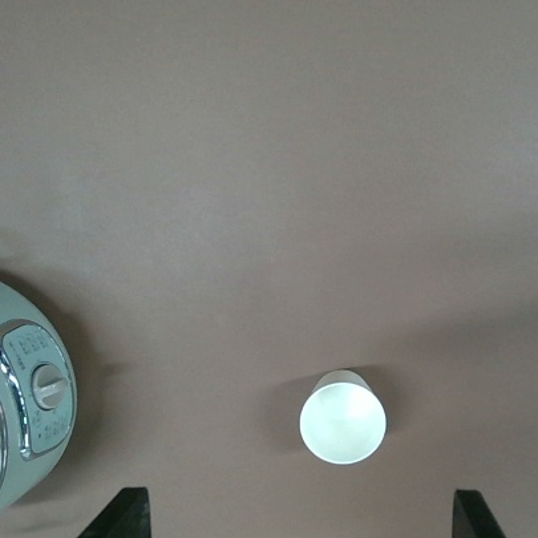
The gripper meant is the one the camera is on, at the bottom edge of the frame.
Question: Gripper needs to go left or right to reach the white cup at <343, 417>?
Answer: For the white cup at <343, 417>, it's right.

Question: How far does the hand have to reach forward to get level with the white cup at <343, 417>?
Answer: 0.281 metres more.

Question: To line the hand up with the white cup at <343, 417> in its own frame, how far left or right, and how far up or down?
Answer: The gripper should go 0.018 metres to the right and 0.045 metres down.

